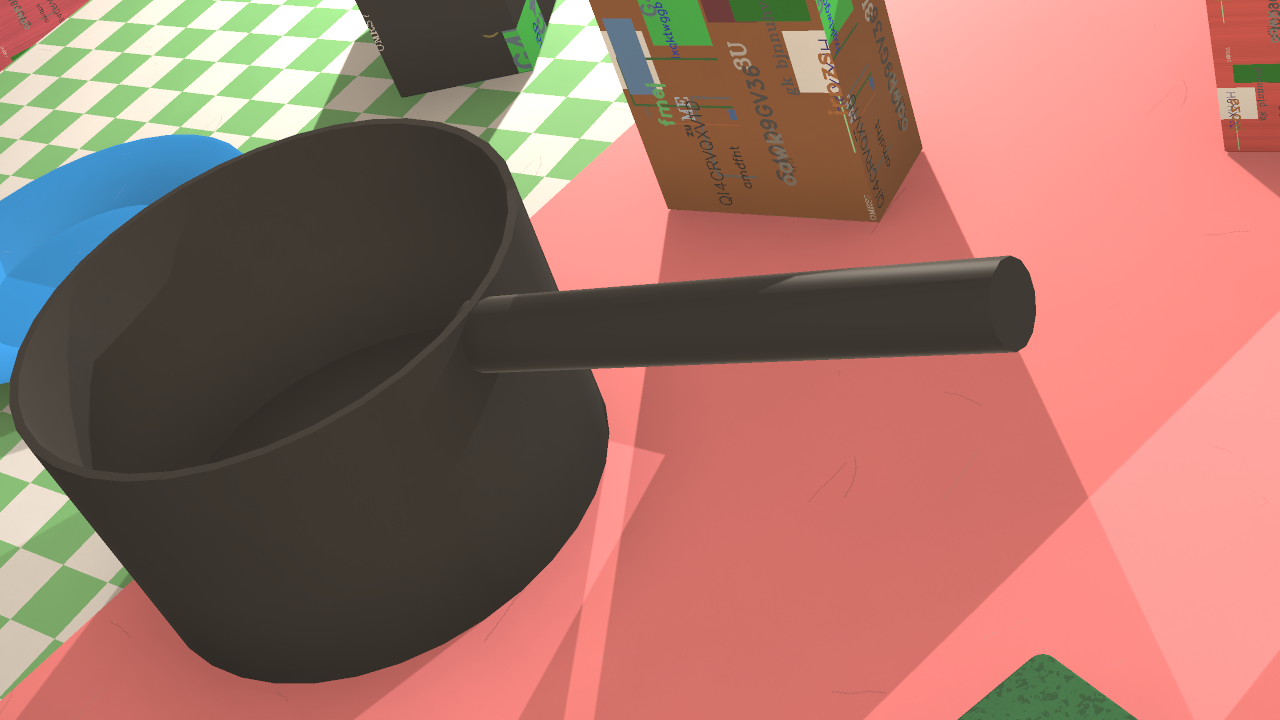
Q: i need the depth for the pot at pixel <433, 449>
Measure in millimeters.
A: 500 millimetres
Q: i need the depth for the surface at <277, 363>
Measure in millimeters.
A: 651 millimetres
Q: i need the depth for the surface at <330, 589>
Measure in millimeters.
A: 512 millimetres
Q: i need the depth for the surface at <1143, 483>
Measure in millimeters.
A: 497 millimetres
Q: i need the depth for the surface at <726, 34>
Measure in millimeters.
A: 596 millimetres
